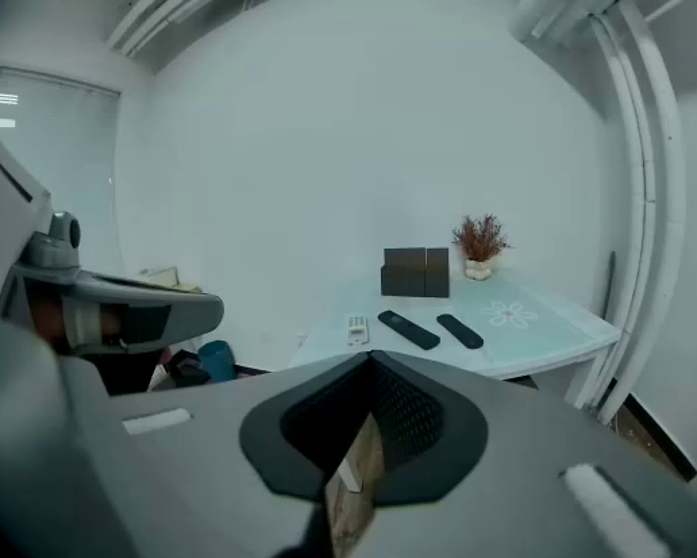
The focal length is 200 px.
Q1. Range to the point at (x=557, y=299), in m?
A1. The depth is 0.460 m.

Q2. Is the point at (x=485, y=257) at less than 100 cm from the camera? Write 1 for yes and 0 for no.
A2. 1

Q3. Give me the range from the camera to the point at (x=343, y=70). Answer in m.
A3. That's 0.691 m.

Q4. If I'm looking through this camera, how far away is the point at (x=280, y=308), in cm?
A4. Roughly 118.4 cm.

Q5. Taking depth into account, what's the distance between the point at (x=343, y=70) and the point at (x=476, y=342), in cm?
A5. Close to 121.0 cm.

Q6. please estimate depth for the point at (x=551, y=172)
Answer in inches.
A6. Estimated at 23.1 in.

